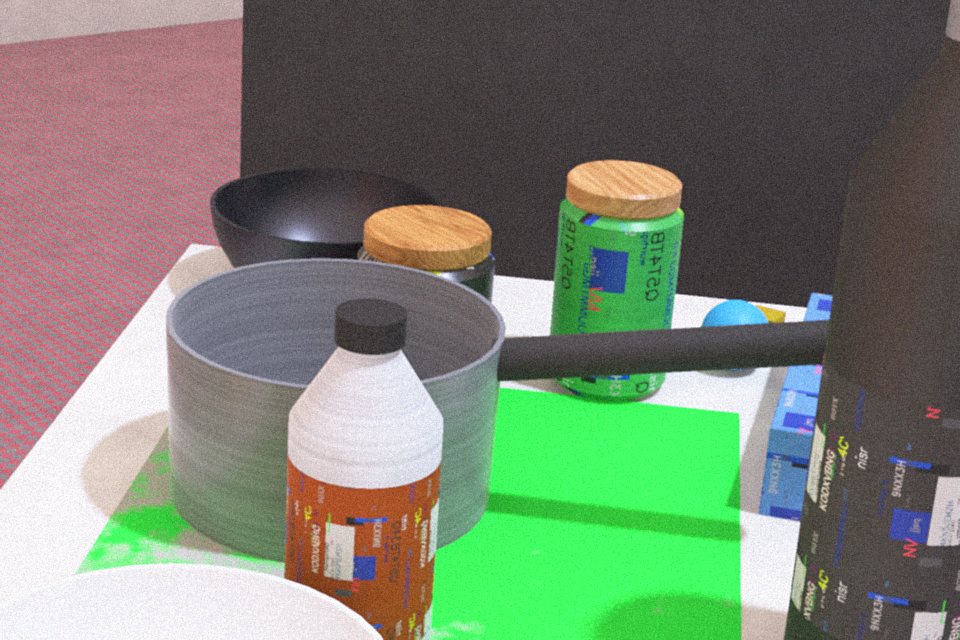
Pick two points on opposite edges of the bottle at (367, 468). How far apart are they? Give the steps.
True size ≈ 6.5 cm
Edge pixels: (287, 464), (440, 472)
Size in the image = sqrt((440 - 287)^2 + (472 - 464)^2) = 153 px
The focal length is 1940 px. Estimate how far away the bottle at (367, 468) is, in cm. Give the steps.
Distance from the camera = focal length * true size / size in the image = 1940 * 6.5 / 153 = 82.4 cm
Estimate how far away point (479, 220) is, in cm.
112.5
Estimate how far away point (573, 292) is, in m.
1.112
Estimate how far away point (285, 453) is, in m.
0.912
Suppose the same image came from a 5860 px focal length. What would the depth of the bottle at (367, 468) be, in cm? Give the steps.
Distance from the camera = focal length * true size / size in the image = 5860 * 6.5 / 153 = 249.0 cm
